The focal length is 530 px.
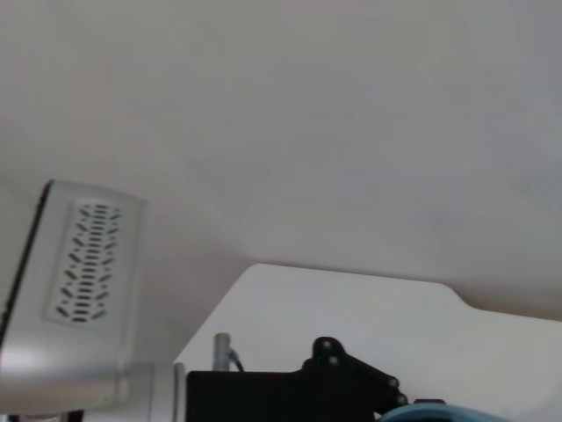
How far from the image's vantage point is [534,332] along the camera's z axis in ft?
1.480

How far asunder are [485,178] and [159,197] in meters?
0.492

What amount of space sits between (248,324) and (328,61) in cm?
43.8

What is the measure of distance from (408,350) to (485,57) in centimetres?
30.3

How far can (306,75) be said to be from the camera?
41.6cm

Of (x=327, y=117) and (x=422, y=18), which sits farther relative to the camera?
(x=327, y=117)

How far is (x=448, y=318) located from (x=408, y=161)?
18.0 centimetres

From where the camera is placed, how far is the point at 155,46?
1.605ft

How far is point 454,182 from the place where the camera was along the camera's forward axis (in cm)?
42.0

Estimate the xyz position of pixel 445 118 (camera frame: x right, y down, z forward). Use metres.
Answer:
(0.111, -0.066, 0.374)

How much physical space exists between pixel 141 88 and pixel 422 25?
0.334 meters

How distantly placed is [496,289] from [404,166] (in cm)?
16.3

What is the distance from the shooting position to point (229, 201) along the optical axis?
0.661 meters

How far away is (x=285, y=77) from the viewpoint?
0.431 metres

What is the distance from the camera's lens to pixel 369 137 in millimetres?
433

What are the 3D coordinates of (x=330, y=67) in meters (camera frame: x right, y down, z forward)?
(0.032, -0.108, 0.396)

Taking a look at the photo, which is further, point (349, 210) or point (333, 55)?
point (349, 210)

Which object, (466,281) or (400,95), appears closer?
(400,95)

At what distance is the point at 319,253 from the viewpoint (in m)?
0.647

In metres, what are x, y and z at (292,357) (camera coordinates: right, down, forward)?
(0.007, 0.168, 0.619)

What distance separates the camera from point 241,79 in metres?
0.463
